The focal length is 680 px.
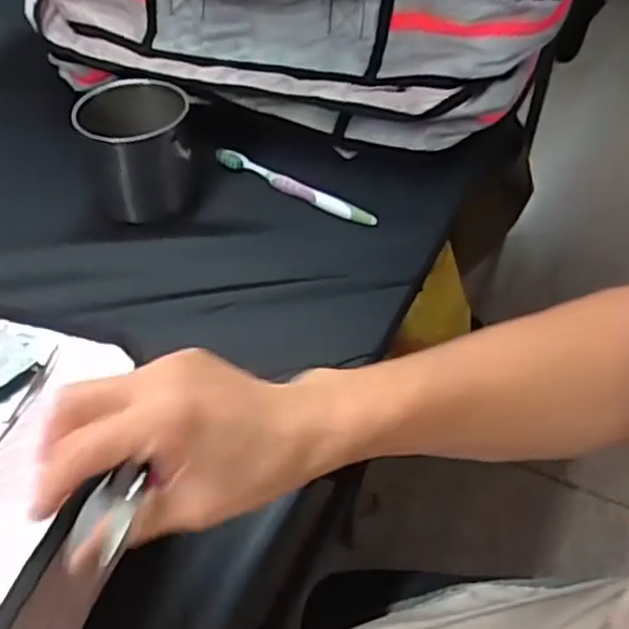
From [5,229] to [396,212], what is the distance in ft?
1.495

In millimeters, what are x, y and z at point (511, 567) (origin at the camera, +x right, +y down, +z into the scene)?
(354, 458, 1232)

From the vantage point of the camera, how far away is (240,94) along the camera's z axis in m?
0.699

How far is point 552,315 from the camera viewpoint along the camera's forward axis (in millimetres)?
384

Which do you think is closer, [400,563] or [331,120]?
[331,120]

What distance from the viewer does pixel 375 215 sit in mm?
636

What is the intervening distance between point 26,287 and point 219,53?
313 mm

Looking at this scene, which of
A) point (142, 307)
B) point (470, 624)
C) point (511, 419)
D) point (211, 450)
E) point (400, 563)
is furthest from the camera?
point (400, 563)

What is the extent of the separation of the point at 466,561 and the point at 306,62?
3.017 ft

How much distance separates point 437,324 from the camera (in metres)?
0.903

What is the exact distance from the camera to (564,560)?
1.234m

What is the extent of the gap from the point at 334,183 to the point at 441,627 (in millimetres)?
401

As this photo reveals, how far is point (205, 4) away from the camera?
0.690m

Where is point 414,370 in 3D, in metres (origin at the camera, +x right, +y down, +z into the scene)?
(0.050, 0.029, 0.351)

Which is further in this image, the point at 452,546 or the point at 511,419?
the point at 452,546

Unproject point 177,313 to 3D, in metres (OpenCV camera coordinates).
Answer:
(-0.113, 0.000, 0.553)

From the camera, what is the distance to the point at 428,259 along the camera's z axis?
1.984 ft

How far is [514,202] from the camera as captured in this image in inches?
47.06

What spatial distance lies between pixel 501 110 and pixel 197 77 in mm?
293

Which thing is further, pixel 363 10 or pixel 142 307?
pixel 363 10

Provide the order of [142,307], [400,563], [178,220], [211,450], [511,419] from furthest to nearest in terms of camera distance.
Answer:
[400,563] > [178,220] > [142,307] > [511,419] > [211,450]

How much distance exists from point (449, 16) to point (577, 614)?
0.503m

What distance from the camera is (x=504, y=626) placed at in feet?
1.541
